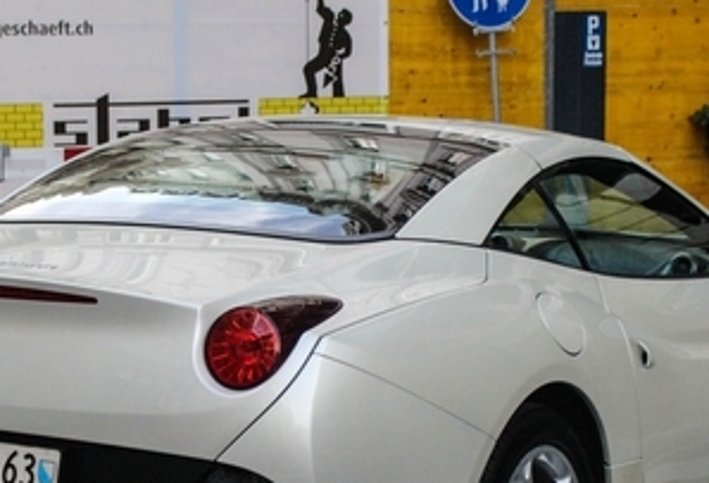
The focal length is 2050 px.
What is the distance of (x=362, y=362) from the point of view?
4.56 meters

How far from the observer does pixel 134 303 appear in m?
4.60

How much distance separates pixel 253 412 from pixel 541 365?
3.12 ft

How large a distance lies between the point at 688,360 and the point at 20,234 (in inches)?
77.0

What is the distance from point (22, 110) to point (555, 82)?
4.43 metres

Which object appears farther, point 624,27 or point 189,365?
point 624,27

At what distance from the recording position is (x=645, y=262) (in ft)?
20.0

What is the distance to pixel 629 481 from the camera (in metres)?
5.55

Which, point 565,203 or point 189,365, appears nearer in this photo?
point 189,365

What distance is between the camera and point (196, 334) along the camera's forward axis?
14.9 feet

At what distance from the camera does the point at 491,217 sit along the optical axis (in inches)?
213

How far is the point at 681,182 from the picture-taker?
1609 cm

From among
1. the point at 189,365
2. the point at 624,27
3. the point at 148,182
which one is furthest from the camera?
the point at 624,27

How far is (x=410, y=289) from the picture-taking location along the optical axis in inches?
193

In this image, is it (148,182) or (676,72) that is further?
(676,72)

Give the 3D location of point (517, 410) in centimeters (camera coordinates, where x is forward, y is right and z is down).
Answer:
(498, 40, 41)

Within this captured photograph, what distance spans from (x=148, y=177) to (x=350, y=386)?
4.68 feet

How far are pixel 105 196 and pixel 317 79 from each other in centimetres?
816

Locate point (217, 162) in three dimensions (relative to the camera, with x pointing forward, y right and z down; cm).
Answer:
(577, -38, -22)

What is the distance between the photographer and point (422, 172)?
554cm

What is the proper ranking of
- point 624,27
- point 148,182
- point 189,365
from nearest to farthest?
point 189,365 < point 148,182 < point 624,27

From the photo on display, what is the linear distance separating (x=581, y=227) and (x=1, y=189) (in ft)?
20.1

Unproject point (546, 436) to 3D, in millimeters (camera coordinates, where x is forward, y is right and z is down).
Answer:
(5097, 477, 485)
